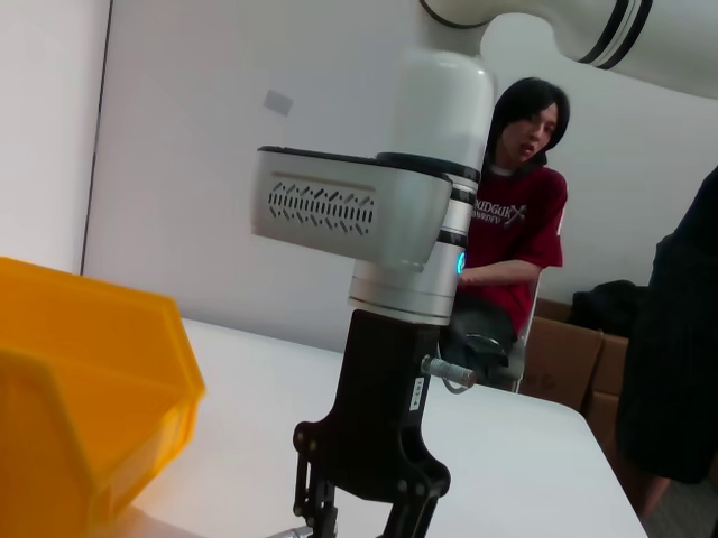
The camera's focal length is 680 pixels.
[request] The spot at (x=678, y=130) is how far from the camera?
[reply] ~2.75 m
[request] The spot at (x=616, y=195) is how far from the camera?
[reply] ~2.83 m
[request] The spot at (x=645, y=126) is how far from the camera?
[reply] ~2.75 m
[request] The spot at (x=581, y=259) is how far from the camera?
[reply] ~2.90 m
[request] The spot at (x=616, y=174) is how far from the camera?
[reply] ~2.81 m
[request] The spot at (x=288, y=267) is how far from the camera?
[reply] ~0.79 m
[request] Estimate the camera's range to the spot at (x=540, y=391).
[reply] ~2.70 m
